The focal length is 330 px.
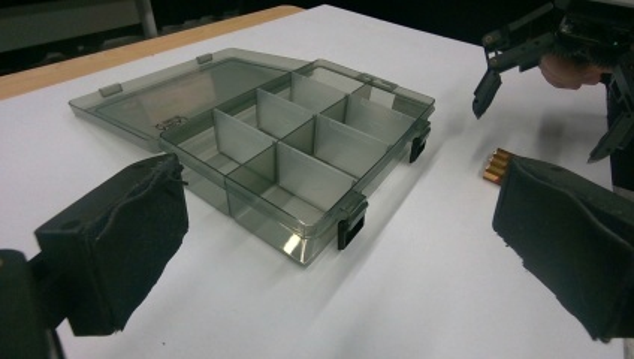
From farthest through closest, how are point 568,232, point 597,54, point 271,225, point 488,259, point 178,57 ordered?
point 178,57, point 597,54, point 488,259, point 271,225, point 568,232

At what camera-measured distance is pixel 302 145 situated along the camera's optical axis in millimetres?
256

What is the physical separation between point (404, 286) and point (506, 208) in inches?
5.16

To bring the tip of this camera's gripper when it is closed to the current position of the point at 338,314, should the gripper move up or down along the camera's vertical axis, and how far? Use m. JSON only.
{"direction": "down", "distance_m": 0.072}

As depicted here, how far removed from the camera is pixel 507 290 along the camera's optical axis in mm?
200

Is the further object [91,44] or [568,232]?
[91,44]

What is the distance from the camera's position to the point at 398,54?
1.618ft

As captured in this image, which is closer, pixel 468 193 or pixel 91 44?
pixel 468 193

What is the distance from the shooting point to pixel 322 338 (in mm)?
168

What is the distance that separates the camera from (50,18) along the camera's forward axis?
4.483 ft

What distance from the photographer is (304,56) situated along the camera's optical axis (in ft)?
1.482

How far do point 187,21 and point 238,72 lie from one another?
2.345 m

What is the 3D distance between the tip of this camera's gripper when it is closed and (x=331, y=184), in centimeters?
10.4

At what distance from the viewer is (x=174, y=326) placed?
16.5cm

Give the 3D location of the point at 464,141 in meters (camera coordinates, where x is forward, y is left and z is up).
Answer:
(0.327, -0.149, 0.039)

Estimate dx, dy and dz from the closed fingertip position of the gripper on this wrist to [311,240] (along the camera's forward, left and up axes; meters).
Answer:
(0.064, 0.013, -0.031)

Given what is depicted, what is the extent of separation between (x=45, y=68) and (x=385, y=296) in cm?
47.1

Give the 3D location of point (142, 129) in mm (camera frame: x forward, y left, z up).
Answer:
(271, 146, 42)

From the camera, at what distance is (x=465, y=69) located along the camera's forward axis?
0.474 meters

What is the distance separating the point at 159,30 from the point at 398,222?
2.449 meters

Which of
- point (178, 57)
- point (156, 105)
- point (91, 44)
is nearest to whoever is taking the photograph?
point (156, 105)

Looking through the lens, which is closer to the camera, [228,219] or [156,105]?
[228,219]

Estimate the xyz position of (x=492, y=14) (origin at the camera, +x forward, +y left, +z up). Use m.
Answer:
(0.669, -0.365, 0.344)

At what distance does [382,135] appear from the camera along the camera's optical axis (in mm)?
285

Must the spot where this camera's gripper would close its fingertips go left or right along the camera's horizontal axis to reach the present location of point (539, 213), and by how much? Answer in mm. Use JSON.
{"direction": "right", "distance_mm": 38}

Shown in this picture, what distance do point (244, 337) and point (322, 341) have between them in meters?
0.040

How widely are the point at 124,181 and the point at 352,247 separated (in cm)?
16.3
